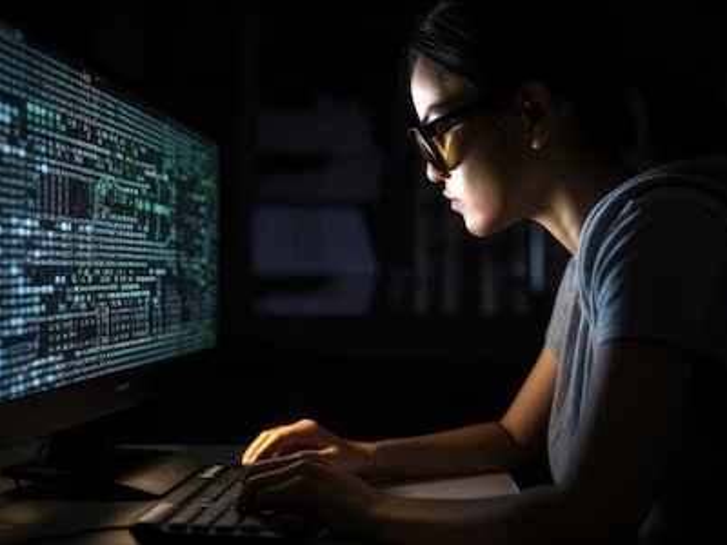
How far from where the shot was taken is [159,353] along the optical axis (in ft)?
3.65

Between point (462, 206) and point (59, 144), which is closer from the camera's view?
point (59, 144)

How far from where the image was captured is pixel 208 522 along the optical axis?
0.73 m

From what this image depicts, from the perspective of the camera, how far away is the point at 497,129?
0.99m

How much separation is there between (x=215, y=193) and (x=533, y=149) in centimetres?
58

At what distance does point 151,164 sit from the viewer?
1.05m

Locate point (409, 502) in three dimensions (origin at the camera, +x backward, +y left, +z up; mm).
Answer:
(-750, -44, -219)

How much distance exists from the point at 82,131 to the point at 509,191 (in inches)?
20.7

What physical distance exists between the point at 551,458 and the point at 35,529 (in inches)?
25.9

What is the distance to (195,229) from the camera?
123 cm

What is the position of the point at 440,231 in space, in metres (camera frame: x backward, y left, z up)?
(-2.11, -0.21, 0.11)

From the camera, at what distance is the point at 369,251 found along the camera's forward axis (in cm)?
214

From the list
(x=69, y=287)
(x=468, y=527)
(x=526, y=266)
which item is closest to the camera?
(x=468, y=527)

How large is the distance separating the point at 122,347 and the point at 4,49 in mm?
396

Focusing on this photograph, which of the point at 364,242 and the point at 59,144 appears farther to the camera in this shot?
the point at 364,242

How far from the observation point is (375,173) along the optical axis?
212 centimetres

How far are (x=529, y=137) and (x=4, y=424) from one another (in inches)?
26.8

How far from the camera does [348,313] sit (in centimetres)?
191

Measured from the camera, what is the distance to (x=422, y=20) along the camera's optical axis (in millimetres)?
1042

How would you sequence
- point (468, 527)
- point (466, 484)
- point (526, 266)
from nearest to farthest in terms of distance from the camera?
point (468, 527)
point (466, 484)
point (526, 266)

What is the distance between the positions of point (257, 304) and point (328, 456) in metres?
0.96

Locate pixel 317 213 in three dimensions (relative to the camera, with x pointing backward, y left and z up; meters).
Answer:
(-2.12, 0.12, 0.16)

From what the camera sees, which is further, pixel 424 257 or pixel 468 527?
pixel 424 257
